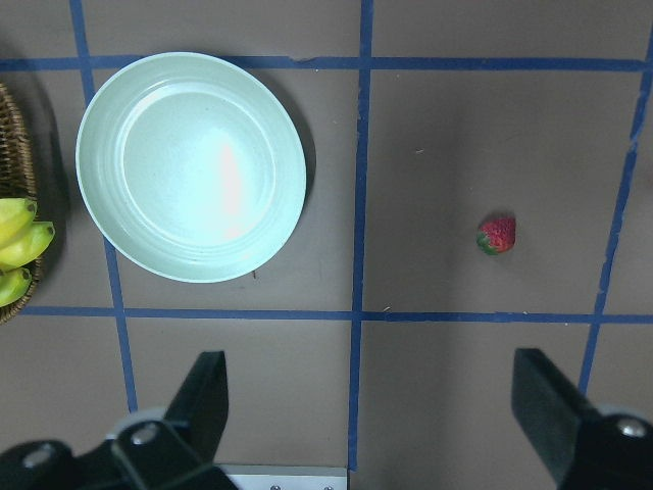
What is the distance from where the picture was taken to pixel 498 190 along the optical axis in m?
0.431

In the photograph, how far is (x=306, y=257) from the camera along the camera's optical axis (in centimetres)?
45.4

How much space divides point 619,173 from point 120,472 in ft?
1.505

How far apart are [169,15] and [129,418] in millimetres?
405

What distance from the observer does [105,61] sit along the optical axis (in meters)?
0.401

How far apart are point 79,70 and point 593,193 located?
1.518 feet

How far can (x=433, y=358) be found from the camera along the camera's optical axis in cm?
48.8

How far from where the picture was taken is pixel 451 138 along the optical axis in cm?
41.6

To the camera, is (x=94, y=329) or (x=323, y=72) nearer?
(x=323, y=72)

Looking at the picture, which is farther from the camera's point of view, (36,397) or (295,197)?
(36,397)

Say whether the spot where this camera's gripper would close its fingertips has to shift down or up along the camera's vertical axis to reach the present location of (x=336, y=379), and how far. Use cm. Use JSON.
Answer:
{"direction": "down", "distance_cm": 10.3}

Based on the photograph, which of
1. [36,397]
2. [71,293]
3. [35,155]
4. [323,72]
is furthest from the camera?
[36,397]

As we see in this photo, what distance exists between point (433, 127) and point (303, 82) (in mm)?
117

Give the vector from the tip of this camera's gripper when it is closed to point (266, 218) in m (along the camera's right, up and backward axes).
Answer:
(-0.073, 0.061, -0.273)

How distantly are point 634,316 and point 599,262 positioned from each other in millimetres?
72

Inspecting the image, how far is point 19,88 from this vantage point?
40.9cm

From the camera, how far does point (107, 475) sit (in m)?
0.092

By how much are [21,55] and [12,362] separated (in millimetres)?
309

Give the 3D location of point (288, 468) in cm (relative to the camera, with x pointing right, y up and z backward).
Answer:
(-5.2, -25.2, -53.6)

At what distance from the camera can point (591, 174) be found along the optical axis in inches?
16.73

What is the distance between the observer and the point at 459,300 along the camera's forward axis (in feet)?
1.532

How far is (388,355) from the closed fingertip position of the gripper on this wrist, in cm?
34.0

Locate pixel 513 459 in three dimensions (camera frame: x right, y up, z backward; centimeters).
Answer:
(19.9, -24.0, -52.9)

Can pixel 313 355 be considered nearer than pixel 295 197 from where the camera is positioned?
No

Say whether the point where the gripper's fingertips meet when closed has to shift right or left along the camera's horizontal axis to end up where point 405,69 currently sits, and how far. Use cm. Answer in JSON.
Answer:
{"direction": "right", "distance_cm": 4.8}

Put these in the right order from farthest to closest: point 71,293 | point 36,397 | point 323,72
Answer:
point 36,397 > point 71,293 > point 323,72

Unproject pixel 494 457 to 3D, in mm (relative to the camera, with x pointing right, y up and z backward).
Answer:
(177, -237, -528)
